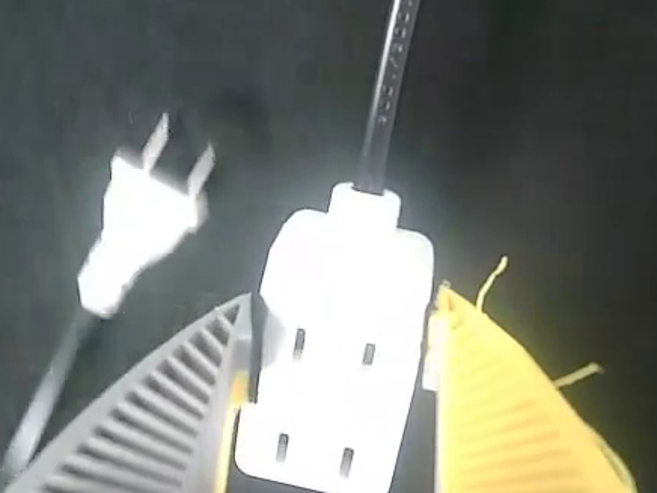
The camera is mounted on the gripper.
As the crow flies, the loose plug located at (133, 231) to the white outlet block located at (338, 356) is 7.6 centimeters.
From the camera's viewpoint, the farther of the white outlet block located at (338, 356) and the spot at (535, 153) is the spot at (535, 153).
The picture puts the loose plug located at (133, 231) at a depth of 18.0 centimeters.
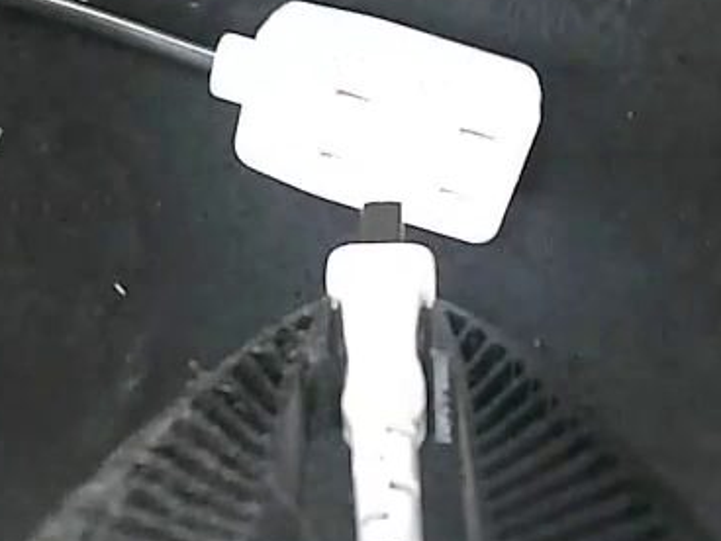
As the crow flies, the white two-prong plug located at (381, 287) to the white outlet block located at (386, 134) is 3.1 centimeters.
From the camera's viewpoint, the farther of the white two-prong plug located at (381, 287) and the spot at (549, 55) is the spot at (549, 55).
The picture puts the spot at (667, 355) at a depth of 18.4 centimeters.
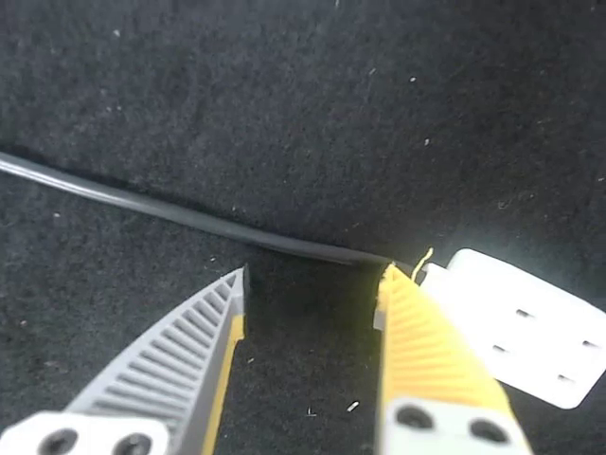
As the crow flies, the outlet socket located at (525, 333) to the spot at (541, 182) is 4.5 centimeters.
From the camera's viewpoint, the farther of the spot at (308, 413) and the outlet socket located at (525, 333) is the spot at (308, 413).
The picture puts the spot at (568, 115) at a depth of 12.5 centimeters.
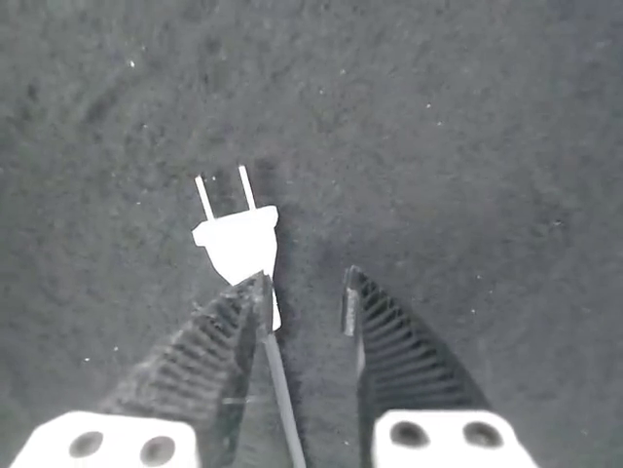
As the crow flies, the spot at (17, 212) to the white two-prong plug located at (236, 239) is 6.7 centimeters.
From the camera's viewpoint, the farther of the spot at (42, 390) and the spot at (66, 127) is the spot at (42, 390).
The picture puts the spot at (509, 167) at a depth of 13.4 centimeters.
